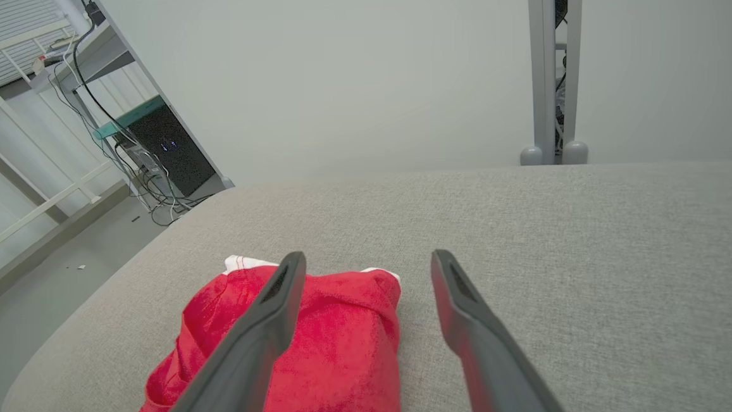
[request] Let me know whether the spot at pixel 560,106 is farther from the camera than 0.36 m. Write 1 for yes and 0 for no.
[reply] 1
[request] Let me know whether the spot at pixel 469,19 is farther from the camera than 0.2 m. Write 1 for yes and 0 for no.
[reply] 1
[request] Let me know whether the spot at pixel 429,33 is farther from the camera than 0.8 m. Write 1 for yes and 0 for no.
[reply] 0
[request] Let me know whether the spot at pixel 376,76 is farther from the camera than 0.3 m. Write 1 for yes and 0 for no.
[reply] 1
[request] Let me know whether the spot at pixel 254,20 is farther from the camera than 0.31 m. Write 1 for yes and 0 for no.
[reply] 1
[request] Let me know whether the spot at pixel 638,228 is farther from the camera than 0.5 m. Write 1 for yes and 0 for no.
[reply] 0
